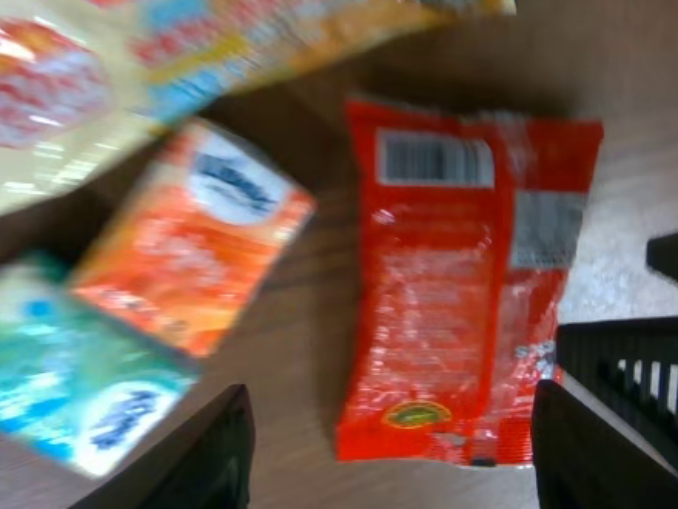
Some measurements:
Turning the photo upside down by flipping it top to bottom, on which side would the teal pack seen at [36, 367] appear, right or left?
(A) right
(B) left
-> (B) left
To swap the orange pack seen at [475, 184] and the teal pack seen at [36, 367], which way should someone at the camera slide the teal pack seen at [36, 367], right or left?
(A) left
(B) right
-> (B) right
